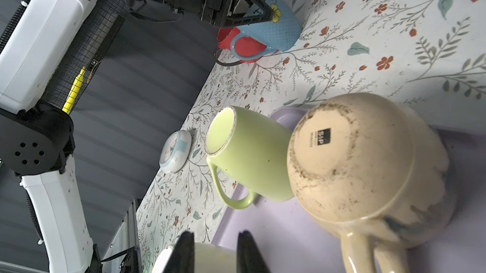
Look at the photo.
> Of the two sideways gaps around the beige mug near (x=366, y=155), is the gap to the left border the smaller one?
[A] yes
[B] no
[B]
> With a gradient filter shading the upper part of the frame, which of the beige mug near (x=366, y=155) or the blue mug near (x=276, y=33) receives heavier shading?
[A] the beige mug
[B] the blue mug
[B]
> Which direction, left or right, would you tug the beige mug near (x=366, y=155) to get it farther from the middle of the image?
[A] right
[B] left
[A]
